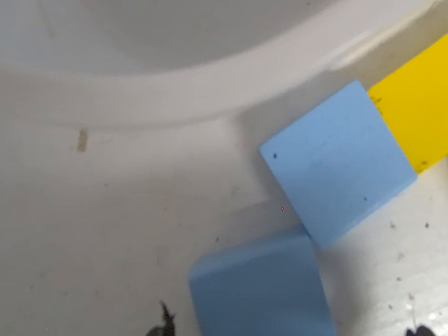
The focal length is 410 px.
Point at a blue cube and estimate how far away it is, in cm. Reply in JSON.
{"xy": [259, 297], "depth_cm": 9.7}
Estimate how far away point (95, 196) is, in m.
0.110
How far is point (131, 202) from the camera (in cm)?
11.1
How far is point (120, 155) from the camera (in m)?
0.112
